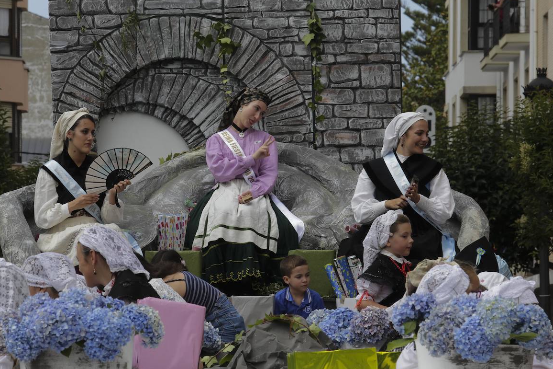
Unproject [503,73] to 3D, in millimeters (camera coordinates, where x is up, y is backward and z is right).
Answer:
(2835, -34307, 5811)

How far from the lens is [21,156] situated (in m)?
42.0

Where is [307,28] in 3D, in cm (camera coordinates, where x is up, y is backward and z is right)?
(153, -1313, 30)

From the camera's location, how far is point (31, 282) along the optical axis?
717cm

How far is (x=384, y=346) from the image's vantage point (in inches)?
322

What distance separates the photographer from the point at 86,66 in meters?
13.1

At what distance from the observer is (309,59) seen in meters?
13.1

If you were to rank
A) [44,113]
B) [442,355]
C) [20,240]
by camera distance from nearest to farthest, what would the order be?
[442,355] → [20,240] → [44,113]

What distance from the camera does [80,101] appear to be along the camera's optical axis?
1300 cm

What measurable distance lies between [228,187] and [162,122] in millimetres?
2160

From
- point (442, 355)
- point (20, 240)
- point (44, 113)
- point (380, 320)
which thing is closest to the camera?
point (442, 355)

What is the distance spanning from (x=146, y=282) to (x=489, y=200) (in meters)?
11.3

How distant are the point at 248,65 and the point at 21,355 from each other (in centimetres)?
712

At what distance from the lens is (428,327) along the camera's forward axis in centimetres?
637

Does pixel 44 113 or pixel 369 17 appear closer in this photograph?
pixel 369 17

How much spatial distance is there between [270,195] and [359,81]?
222 centimetres

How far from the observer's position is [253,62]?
13091 mm

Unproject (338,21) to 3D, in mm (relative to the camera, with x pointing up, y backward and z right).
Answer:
(1599, -13166, 610)

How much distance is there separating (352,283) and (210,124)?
3412mm

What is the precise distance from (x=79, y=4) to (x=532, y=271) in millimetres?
12171

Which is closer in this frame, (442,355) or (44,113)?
(442,355)

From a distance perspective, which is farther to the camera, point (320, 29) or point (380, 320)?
point (320, 29)

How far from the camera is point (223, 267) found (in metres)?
10.7
